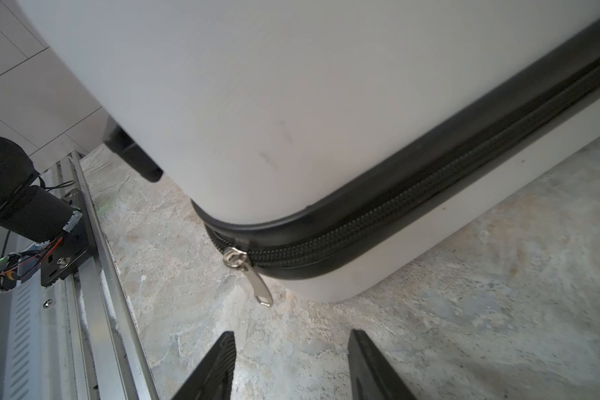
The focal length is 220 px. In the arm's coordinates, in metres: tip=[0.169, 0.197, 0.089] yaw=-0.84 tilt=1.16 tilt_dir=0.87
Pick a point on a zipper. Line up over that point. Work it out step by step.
Zipper: at (380, 221)
Where the gripper would land: (330, 362)
Offset right in the image ≈ 0.043 m
Offset up in the image ≈ 0.034 m
Image right, in the arm's axes = (cos(yaw), sin(yaw)) = (cos(-0.84), sin(-0.84)) = (0.667, -0.745)
Image up, in the arm's axes = (-sin(yaw), cos(yaw)) = (0.745, 0.667)
Move = offset right · image right + offset up · image up = 0.043 · (0.667, -0.745) + 0.034 · (0.745, 0.667) = (0.054, -0.009) m
Target = tip + move = (0.169, 0.197) + (0.054, -0.009) = (0.223, 0.188) m
Distance to move = √(0.054² + (-0.009)²) = 0.055 m
Lined up before the move (within 0.02 m)? 0.055 ≥ 0.02, so no
